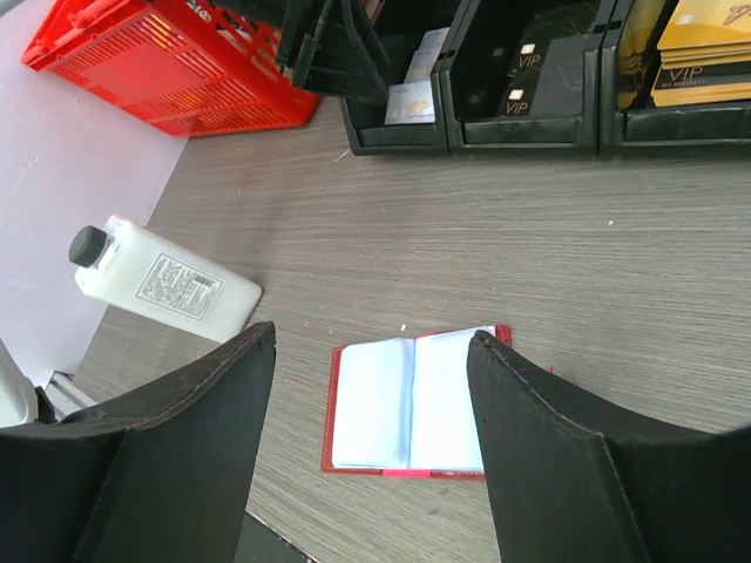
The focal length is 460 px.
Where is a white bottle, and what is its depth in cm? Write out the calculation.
Position in the image: (132, 269)
Endpoints: (143, 315), (178, 245)
Span in pixels = sqrt((178 - 143)^2 + (315 - 245)^2) = 78 px
Physical span ≈ 7.1 cm
Depth = focal length * physical span / span in pixels = 460 * 7.1 / 78 = 41.9 cm
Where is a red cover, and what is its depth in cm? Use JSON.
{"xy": [369, 472], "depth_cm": 34.4}
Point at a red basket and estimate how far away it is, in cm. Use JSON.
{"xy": [194, 73], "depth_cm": 53.1}
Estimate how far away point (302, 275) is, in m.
0.479
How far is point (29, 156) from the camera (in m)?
0.696
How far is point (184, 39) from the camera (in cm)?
46.0
